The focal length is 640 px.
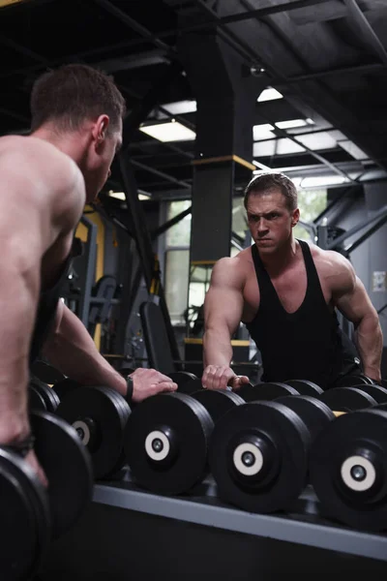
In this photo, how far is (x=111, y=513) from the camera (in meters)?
1.59

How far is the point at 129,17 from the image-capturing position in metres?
4.48

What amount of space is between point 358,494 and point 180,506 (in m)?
0.36

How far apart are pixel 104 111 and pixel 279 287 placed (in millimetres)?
1165

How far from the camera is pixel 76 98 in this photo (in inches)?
46.3

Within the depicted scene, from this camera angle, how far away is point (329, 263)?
2275 millimetres

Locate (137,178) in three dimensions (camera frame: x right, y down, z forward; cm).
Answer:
(-82, -165, 944)

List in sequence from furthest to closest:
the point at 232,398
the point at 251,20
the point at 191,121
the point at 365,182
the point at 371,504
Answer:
the point at 365,182, the point at 191,121, the point at 251,20, the point at 232,398, the point at 371,504

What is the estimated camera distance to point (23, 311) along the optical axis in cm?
90

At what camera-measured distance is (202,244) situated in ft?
15.9

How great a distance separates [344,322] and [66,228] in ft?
15.9

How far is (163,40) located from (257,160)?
11.7 feet

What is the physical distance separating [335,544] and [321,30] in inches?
181

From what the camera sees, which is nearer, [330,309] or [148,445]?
[148,445]

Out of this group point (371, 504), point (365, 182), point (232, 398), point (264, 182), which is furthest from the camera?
point (365, 182)

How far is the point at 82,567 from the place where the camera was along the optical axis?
5.34ft

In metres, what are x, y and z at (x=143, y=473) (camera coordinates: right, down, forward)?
(-0.11, 0.40, 1.39)

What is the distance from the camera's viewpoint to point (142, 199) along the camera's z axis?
10.3 metres

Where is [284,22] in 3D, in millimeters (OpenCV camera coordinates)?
(666, -1949, 4652)

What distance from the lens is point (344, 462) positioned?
3.90 feet

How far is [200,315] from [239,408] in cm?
373

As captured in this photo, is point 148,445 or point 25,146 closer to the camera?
point 25,146

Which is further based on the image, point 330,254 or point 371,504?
point 330,254
